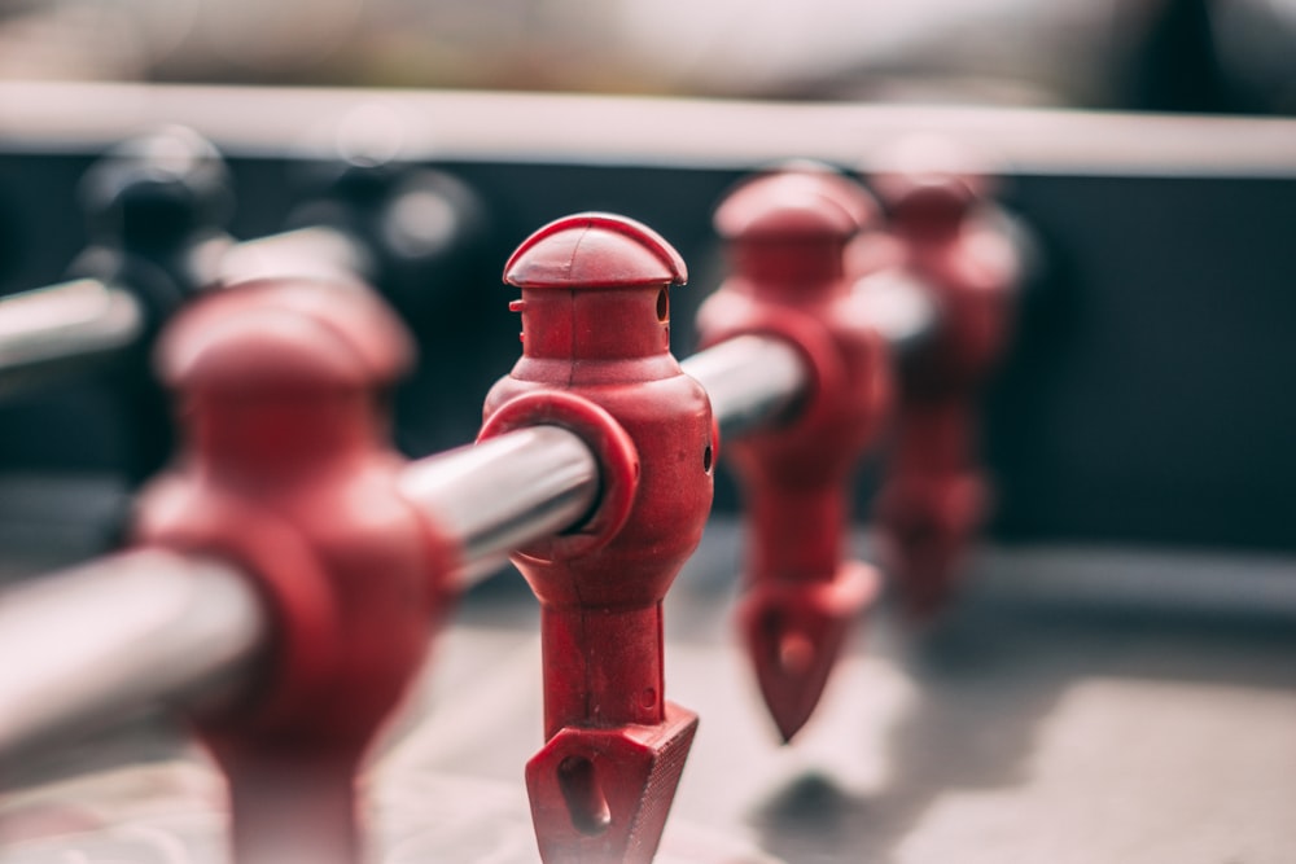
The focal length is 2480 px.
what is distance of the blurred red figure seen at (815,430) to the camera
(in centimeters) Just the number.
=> 46.5
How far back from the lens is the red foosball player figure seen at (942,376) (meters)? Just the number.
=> 0.585
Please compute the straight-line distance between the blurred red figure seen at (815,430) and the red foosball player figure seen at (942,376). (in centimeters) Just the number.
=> 12.6
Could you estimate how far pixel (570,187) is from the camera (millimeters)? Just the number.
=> 689
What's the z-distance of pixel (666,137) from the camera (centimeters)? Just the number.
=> 69.5
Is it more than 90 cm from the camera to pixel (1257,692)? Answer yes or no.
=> no
